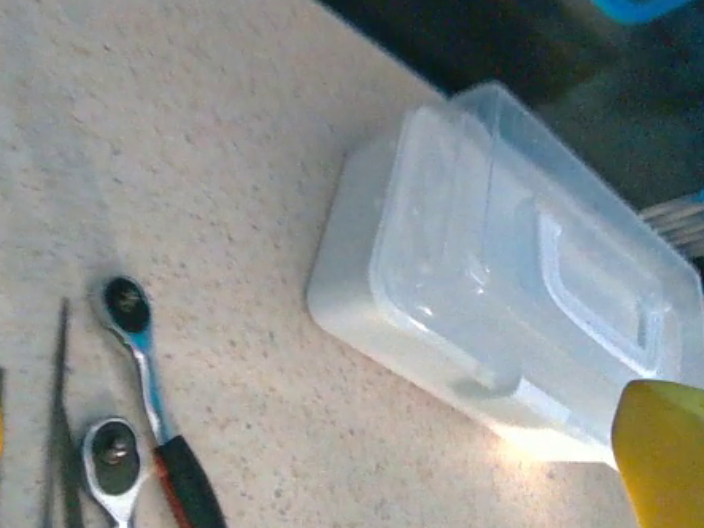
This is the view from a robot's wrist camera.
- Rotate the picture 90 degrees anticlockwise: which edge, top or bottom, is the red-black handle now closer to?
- bottom
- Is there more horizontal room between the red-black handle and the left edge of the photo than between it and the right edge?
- no
